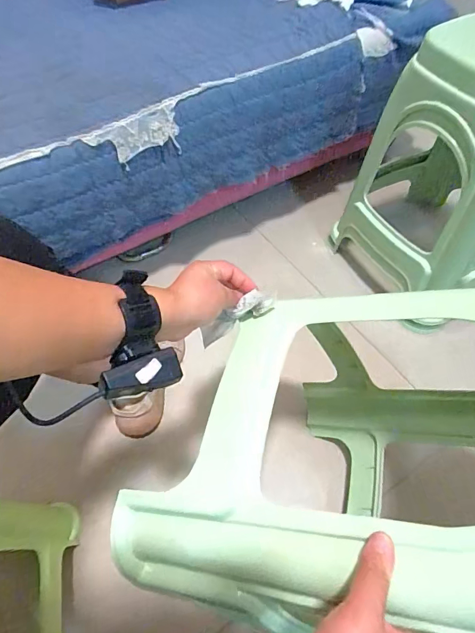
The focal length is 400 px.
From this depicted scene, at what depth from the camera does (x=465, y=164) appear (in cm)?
68.2

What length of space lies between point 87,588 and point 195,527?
38.3 cm

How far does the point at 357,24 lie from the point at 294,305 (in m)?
0.797

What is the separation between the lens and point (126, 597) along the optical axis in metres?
0.610

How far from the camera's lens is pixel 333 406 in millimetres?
723

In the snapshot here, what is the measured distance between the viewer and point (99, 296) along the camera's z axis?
331 millimetres

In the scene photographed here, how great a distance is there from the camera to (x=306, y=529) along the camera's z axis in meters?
0.320

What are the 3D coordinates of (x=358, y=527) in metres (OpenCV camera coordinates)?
(0.091, 0.159, 0.301)

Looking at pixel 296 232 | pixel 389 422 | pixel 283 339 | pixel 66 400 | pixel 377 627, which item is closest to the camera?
pixel 377 627

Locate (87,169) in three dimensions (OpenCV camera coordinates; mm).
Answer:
(-254, -248, 677)

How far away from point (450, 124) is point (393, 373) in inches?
19.92

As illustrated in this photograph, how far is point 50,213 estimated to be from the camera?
68.6 centimetres

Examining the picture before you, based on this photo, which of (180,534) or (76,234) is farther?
(76,234)

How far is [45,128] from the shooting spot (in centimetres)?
64.9

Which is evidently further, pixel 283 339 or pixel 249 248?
pixel 249 248

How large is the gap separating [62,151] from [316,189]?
806mm

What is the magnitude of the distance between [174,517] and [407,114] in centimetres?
77.5

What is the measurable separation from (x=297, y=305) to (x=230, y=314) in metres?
0.083

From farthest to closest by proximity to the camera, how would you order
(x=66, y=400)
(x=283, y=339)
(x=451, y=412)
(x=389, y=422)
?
1. (x=66, y=400)
2. (x=389, y=422)
3. (x=451, y=412)
4. (x=283, y=339)

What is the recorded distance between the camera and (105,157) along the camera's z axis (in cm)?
68.6

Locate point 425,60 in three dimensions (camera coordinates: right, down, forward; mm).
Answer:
(333, -455, 710)

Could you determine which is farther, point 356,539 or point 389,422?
point 389,422

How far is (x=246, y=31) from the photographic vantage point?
855mm
